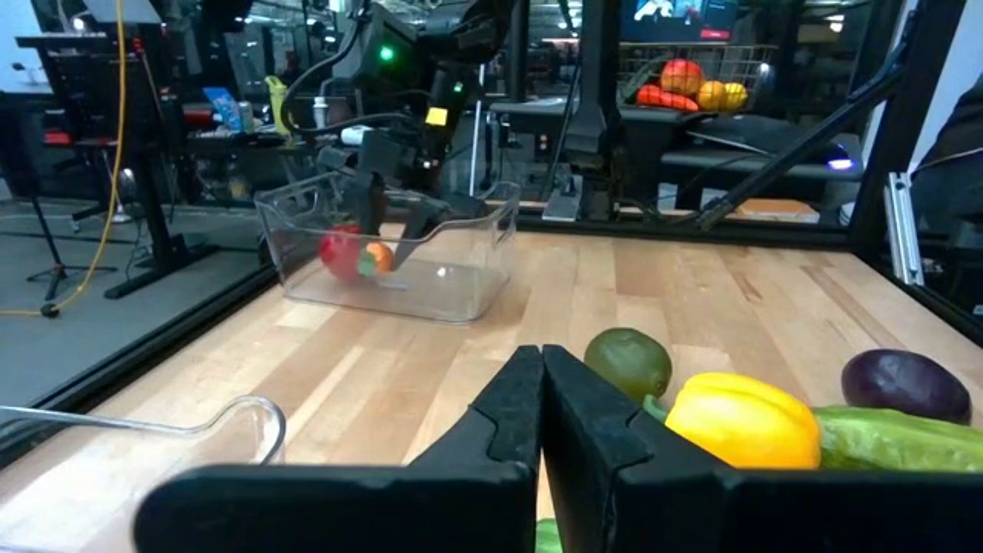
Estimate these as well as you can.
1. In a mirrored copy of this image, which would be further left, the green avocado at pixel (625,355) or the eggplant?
the eggplant
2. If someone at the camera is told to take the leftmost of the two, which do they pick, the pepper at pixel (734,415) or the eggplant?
the pepper
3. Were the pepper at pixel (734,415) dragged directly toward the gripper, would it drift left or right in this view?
left
